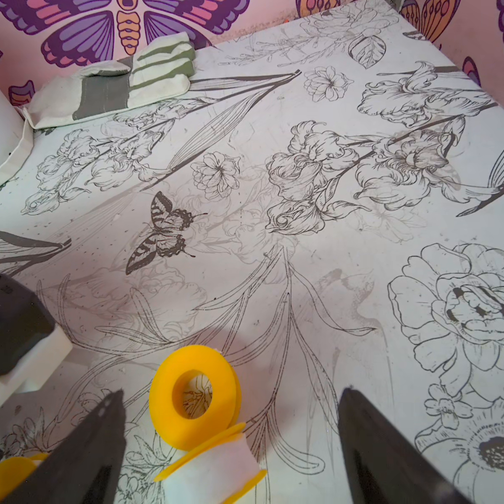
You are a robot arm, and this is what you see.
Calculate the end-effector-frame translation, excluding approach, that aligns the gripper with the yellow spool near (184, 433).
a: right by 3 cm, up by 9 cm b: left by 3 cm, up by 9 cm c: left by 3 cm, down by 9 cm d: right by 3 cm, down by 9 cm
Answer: c
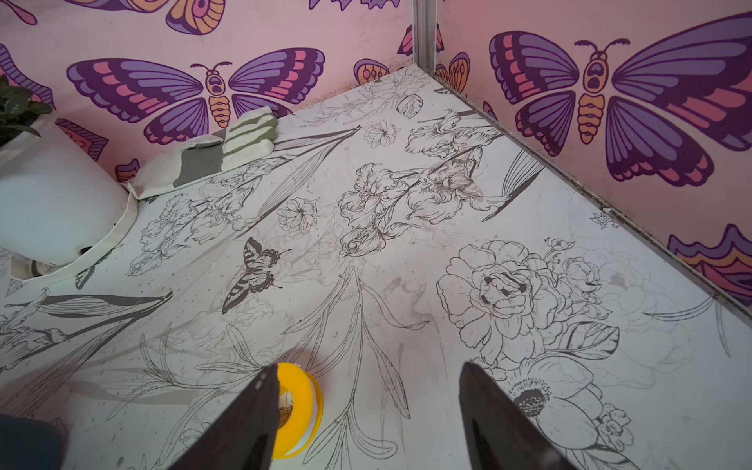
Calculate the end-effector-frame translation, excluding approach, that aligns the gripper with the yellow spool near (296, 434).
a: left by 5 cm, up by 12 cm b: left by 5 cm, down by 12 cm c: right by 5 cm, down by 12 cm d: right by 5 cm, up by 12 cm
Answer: b
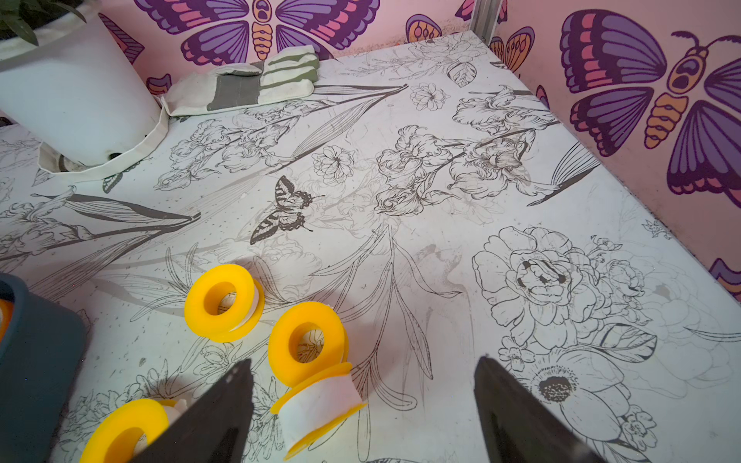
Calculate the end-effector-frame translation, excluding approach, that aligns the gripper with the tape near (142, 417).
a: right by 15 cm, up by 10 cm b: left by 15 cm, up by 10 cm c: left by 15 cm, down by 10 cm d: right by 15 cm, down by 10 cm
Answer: c
